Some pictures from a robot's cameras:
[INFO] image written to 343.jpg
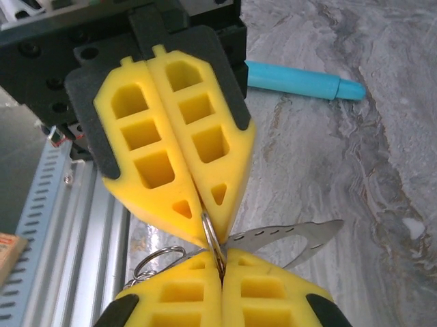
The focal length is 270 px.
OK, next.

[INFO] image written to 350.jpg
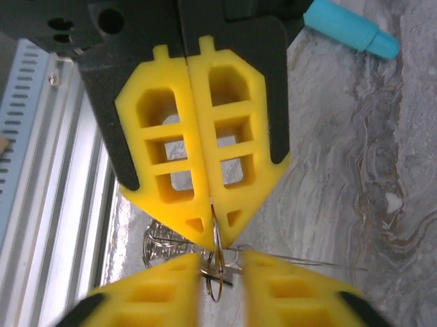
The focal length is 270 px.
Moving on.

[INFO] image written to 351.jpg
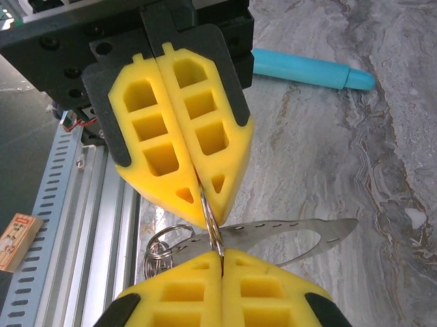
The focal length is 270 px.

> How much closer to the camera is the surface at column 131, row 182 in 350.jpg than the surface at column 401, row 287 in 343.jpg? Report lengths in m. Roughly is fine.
0.16
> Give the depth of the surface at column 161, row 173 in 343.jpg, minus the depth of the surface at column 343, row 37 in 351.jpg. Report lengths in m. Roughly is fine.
-0.33
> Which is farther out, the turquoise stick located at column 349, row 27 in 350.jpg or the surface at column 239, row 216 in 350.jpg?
turquoise stick located at column 349, row 27 in 350.jpg
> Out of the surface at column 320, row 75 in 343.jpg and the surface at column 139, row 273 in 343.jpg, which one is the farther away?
surface at column 320, row 75 in 343.jpg
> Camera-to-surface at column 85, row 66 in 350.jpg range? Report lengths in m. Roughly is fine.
0.07
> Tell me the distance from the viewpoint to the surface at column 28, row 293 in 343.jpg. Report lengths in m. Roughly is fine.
0.27
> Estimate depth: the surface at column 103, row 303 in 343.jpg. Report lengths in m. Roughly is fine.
0.26
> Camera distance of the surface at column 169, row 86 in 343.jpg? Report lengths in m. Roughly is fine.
0.09
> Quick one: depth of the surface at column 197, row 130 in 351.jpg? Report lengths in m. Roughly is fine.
0.09
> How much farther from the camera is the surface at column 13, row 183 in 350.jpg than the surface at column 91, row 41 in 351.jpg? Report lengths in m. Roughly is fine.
0.17
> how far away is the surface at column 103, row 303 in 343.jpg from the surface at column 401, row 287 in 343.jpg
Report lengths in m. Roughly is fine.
0.28
